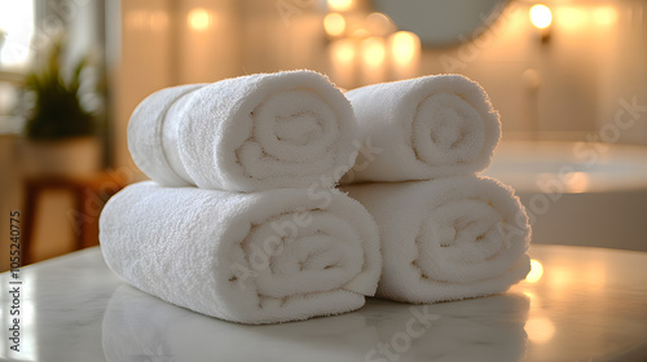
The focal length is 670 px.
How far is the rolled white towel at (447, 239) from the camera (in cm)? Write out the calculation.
Edge pixels: (342, 187), (529, 269)
Physical size ≈ 17.6 cm
Apparent size = √((529 - 342)² + (269 - 187)²) = 204 px
Depth = focal length · physical size / apparent size = 670 · 17.6 / 204 = 57.8 cm
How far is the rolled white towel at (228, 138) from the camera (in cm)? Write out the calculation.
Edge pixels: (127, 143), (356, 124)
Physical size ≈ 17.7 cm
Apparent size = √((356 - 127)² + (143 - 124)²) = 230 px
Depth = focal length · physical size / apparent size = 670 · 17.7 / 230 = 51.6 cm
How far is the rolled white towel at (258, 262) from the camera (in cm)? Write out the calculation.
Edge pixels: (101, 249), (381, 260)
Physical size ≈ 21.5 cm
Apparent size = √((381 - 101)² + (260 - 249)²) = 280 px
Depth = focal length · physical size / apparent size = 670 · 21.5 / 280 = 51.4 cm
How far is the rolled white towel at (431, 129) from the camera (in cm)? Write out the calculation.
Edge pixels: (359, 131), (500, 121)
Physical size ≈ 12.1 cm
Apparent size = √((500 - 359)² + (131 - 121)²) = 141 px
Depth = focal length · physical size / apparent size = 670 · 12.1 / 141 = 57.5 cm
